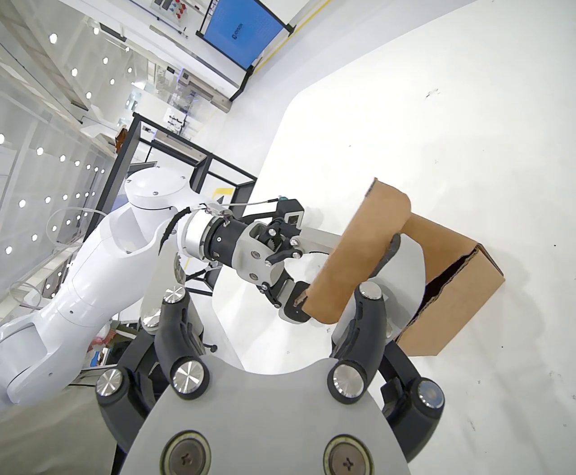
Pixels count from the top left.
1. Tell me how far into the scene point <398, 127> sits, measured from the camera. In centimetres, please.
26.6
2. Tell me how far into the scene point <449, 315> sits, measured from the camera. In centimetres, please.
14.0
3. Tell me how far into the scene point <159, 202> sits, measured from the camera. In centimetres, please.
25.3
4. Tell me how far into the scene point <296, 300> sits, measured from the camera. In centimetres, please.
26.4
